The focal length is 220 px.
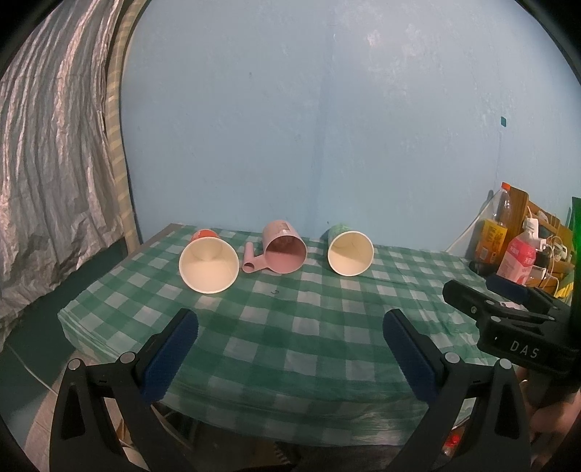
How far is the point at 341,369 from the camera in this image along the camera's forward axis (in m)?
0.218

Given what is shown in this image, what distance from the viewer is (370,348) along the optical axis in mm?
248

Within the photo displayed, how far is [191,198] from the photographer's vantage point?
52.1 centimetres

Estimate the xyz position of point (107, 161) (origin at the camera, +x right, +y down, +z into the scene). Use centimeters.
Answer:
(-47.5, -21.7, 41.0)

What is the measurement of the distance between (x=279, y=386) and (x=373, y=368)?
4.39 inches

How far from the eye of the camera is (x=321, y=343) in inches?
10.01

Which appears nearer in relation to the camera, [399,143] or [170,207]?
[399,143]

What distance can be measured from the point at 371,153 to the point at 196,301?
463mm

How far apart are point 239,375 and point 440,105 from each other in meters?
0.668

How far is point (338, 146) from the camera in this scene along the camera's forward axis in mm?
456

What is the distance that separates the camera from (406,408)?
164 millimetres

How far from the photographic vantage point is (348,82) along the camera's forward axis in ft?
1.274

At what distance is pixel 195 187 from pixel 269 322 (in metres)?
0.394

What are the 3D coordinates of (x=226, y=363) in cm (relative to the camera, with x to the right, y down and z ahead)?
(-6.7, 12.9, 21.0)

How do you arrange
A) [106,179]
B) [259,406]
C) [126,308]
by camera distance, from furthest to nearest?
[106,179] > [126,308] > [259,406]

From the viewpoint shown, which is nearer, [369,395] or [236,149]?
[369,395]

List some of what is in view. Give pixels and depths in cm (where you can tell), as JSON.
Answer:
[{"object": "green paper cup", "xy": [349, 251], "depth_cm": 44.4}, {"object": "orange paper cup", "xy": [209, 260], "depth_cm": 32.9}, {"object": "green checked table", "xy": [291, 327], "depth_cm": 27.4}, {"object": "silver curtain", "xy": [44, 163]}, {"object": "pink plastic mug", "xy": [282, 252], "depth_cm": 42.9}]

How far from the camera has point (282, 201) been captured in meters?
0.516
